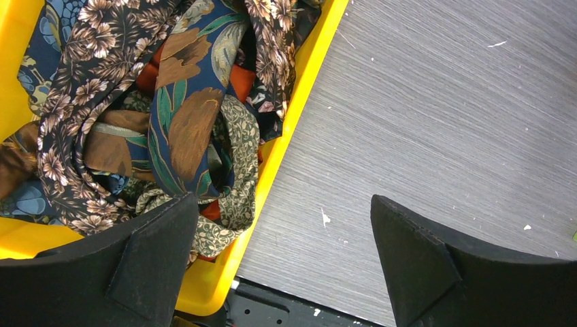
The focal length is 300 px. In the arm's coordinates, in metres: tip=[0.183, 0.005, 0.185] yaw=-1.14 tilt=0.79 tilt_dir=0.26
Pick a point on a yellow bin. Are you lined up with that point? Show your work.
Yellow bin: at (26, 238)
Spot straight below the gripper: (264, 173)
Offset right in the image ≈ -0.209 m
Offset up in the image ≈ -0.057 m
Image right, in the arm's axes = (cos(yaw), sin(yaw)) = (cos(-1.14), sin(-1.14)) = (0.418, -0.909)
Image up, in the arm's axes = (-sin(yaw), cos(yaw)) = (0.909, 0.418)
Move = offset right × image right + offset up × image up = -0.209 × (0.418, -0.909) + (-0.057) × (0.909, 0.418) = (-0.139, 0.166) m
New position = tip + move = (0.183, 0.005) + (-0.139, 0.166) = (0.044, 0.171) m
Length of the move = √((-0.139)² + 0.166²) = 0.217 m
Lined up (within 0.02 m)? 0.217 ≥ 0.02, so no
